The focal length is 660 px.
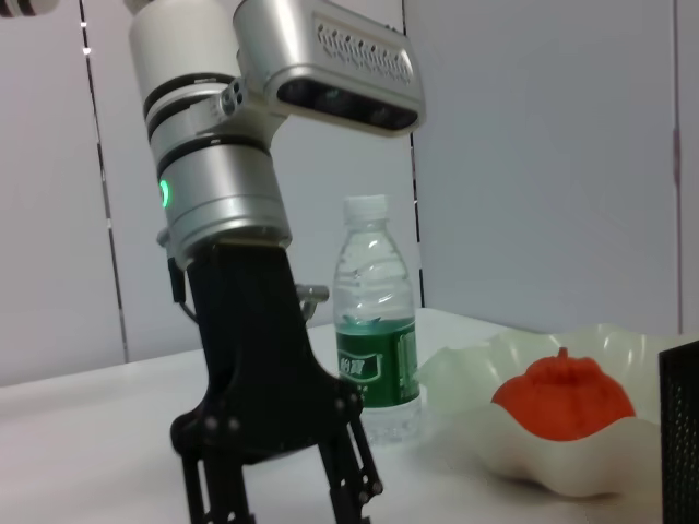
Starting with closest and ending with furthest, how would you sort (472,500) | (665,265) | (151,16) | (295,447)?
(295,447) < (151,16) < (472,500) < (665,265)

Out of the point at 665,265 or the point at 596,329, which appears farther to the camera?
the point at 665,265

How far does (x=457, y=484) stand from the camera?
40.9 centimetres

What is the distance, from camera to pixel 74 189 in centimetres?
75.4

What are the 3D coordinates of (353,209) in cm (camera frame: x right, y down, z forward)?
(-0.3, -3.9, 47.1)

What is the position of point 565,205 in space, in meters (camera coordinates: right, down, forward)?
(0.219, -0.061, 0.702)

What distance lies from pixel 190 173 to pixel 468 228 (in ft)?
1.977

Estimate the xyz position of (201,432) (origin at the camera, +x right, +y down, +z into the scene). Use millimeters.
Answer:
(-59, 64, 251)

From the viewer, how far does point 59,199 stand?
74.8 centimetres

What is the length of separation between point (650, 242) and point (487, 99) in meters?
0.269

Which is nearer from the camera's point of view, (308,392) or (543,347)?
(308,392)

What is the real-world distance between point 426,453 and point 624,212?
0.329 m

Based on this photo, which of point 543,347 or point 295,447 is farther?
point 543,347

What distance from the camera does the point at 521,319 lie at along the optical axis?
78.7cm

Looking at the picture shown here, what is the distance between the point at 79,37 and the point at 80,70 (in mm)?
35

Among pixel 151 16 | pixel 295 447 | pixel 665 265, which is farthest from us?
pixel 665 265

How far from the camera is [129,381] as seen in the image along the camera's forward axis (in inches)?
27.36

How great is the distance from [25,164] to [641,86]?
0.632m

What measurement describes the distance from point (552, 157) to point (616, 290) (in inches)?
6.18

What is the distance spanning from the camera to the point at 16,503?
429mm

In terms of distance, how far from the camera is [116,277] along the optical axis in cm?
78.9

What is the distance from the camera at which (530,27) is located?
2.339ft

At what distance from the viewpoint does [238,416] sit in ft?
0.835
